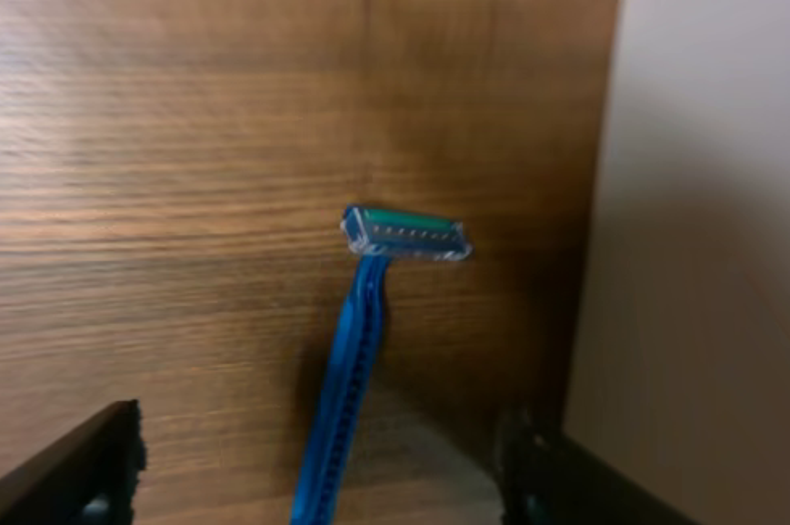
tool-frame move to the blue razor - Right: 0.020 metres / up: 0.010 metres / forward: 0.062 metres.
